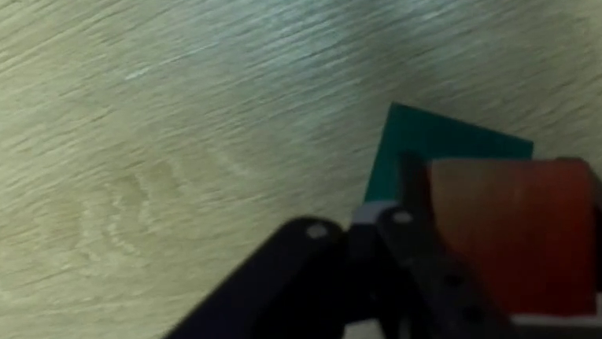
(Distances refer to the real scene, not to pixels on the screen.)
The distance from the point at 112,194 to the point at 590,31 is 0.210 m.
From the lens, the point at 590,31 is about 0.220 m away.
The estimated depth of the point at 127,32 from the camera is 0.250 m.
